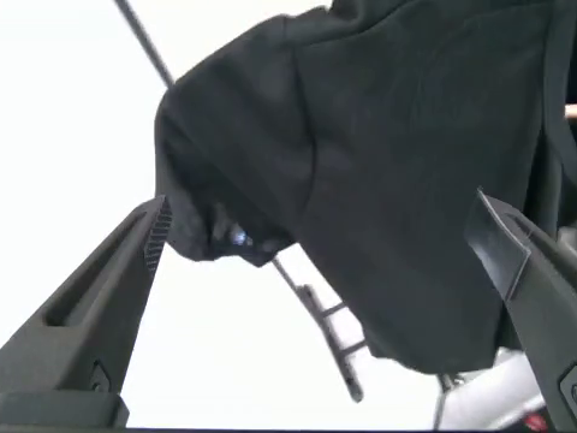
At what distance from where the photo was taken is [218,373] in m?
1.255

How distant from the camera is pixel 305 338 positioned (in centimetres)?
123.7

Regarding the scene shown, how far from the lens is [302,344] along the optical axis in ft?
4.034

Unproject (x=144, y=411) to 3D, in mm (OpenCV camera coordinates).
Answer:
(-464, 632, 1252)

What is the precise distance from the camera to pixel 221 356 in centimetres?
127.9

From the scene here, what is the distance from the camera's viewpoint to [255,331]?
1.288 m

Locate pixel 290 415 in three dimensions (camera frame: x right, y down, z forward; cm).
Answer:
(0.5, 57.6, 112.4)

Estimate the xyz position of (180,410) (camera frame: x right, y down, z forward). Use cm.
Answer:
(-33.9, 61.2, 122.2)

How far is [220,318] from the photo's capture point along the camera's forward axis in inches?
51.31

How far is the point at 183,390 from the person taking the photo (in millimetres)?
1255

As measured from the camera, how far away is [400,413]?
3.426 ft

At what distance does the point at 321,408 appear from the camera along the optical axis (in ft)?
3.639
